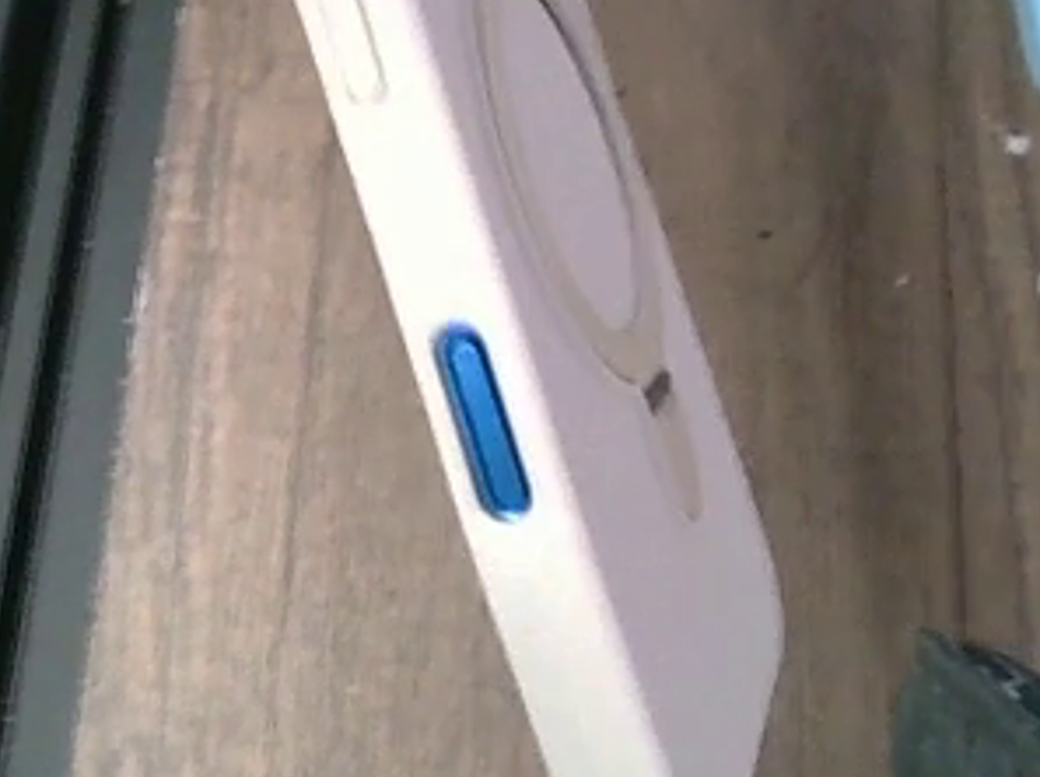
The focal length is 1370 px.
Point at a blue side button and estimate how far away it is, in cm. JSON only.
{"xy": [463, 362], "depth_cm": 13.0}
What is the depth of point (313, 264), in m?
0.315
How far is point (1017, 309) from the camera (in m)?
0.291
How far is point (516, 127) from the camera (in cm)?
14.1
